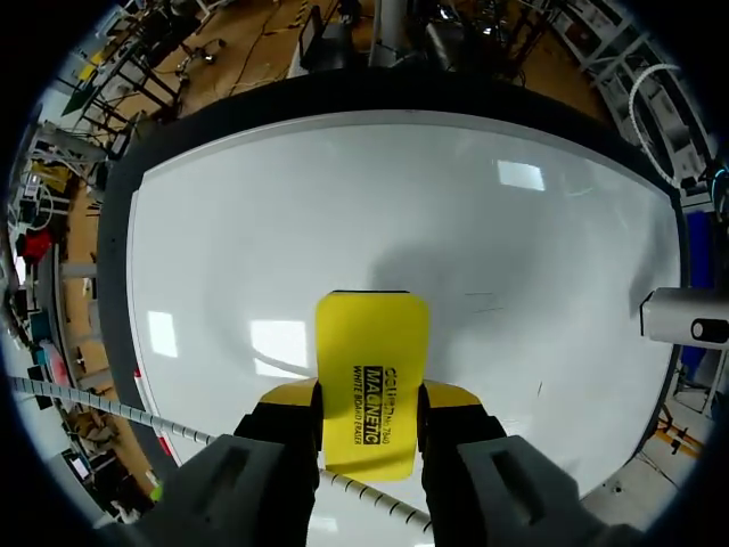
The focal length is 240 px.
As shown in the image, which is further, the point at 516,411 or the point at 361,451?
the point at 516,411

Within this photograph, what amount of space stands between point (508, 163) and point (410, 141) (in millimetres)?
85

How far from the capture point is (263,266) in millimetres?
172

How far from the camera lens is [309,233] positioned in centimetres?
16.9

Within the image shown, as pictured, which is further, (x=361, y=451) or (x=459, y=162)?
(x=459, y=162)

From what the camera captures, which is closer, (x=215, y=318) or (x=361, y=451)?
(x=361, y=451)

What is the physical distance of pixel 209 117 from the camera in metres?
0.175

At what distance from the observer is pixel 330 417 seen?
0.300ft

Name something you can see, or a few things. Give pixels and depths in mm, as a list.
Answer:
- eraser (373, 354): 93 mm

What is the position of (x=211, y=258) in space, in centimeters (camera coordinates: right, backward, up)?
(-13.7, -17.4, 1.8)

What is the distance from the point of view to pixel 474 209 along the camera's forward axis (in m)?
0.162

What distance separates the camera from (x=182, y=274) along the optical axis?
0.176 metres

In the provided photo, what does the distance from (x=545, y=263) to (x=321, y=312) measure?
0.585 ft

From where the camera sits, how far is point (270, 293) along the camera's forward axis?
172mm

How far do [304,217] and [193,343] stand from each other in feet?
0.527

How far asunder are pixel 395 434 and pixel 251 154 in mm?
227

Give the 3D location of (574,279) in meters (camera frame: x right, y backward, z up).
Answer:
(0.184, -0.158, -0.001)

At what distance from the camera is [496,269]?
16.3 cm
